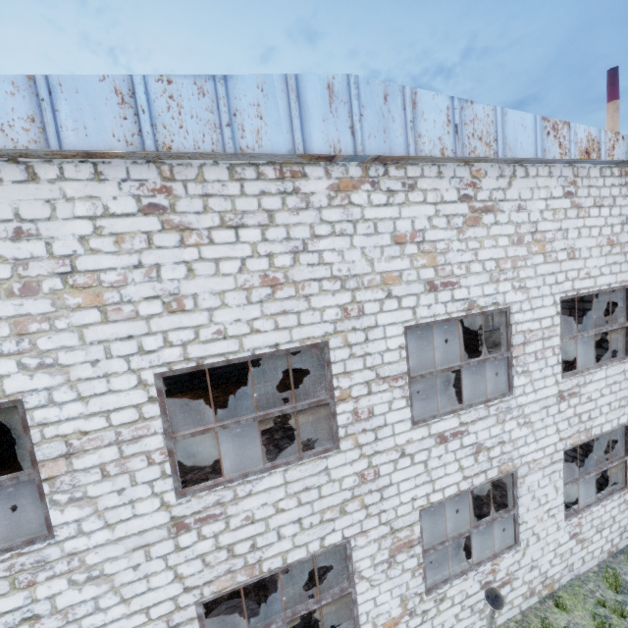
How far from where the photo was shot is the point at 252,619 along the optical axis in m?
7.51

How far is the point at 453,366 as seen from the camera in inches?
266

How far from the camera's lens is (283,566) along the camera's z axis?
5723 mm

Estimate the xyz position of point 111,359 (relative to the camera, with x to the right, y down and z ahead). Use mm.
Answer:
(-2944, 663, 4562)

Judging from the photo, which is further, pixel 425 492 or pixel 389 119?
pixel 425 492

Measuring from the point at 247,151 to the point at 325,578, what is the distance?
36.3 ft

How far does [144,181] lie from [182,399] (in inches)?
408

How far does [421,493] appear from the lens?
263 inches

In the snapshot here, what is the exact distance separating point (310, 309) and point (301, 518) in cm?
385

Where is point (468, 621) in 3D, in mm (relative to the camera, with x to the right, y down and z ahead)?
(3663, 7290, 7441)

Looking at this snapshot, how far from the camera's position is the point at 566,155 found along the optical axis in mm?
6945

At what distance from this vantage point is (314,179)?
212 inches

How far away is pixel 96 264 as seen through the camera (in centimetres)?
441

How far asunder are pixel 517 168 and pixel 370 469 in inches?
281

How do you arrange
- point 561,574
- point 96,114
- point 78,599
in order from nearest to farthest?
point 96,114 < point 78,599 < point 561,574

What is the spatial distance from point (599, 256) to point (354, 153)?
7267 mm

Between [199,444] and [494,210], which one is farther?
[199,444]

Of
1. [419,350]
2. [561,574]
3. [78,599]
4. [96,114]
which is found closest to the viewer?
[96,114]

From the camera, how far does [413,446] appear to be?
256 inches

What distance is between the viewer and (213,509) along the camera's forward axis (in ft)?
17.1

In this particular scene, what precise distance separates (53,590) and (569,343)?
1464 centimetres

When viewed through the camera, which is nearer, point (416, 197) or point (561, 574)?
point (416, 197)

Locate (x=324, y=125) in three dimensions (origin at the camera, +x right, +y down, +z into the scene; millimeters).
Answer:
(166, -3038, 5051)
